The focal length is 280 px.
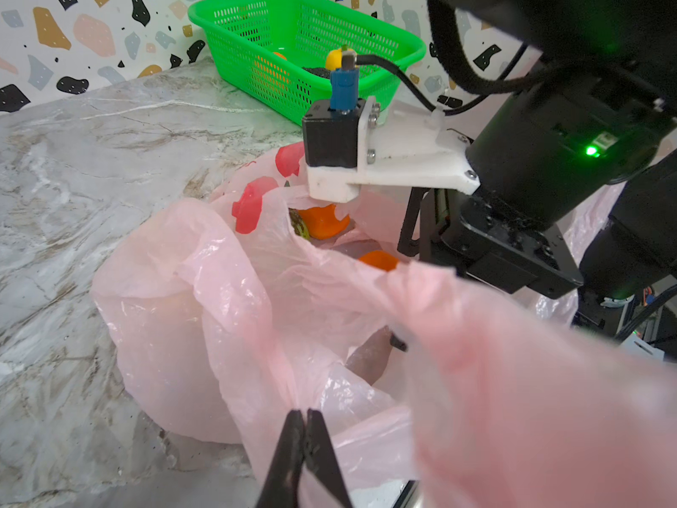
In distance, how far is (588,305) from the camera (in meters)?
0.332

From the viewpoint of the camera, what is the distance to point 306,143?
15.4 centimetres

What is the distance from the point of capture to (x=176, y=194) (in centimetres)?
35.1

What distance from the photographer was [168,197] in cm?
34.5

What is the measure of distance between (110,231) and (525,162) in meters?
0.381

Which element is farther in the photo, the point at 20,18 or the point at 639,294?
the point at 20,18

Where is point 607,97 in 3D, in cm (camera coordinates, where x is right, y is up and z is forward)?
(9.4, 5.2, 11.3)

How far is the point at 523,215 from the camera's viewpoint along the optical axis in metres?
0.143

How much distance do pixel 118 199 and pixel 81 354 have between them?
0.188 m

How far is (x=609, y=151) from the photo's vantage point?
119 millimetres

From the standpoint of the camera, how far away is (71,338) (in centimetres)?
22.9

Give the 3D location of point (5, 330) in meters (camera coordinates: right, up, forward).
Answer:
(-0.300, -0.064, 0.222)

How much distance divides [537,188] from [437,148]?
0.158 feet

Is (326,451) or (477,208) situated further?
(477,208)

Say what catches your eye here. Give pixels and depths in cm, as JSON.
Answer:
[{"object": "marble table", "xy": [17, 220], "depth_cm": 28.8}, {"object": "plastic bag", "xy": [215, 308], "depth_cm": 12.7}]

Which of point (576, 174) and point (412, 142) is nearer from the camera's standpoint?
point (576, 174)

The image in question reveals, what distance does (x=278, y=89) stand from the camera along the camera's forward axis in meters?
0.457

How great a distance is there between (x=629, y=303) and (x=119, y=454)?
50.4 centimetres
